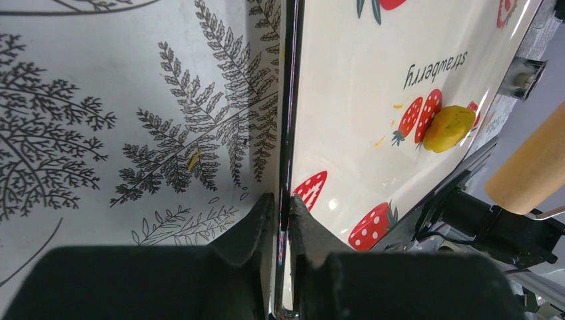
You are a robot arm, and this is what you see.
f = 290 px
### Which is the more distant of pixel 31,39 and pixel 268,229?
That's pixel 268,229.

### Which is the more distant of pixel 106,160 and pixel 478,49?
That's pixel 478,49.

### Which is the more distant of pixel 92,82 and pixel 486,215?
That's pixel 486,215.

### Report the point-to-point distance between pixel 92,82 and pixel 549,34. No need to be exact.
approx 28 inches

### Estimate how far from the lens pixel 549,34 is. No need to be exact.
20 inches, roughly.

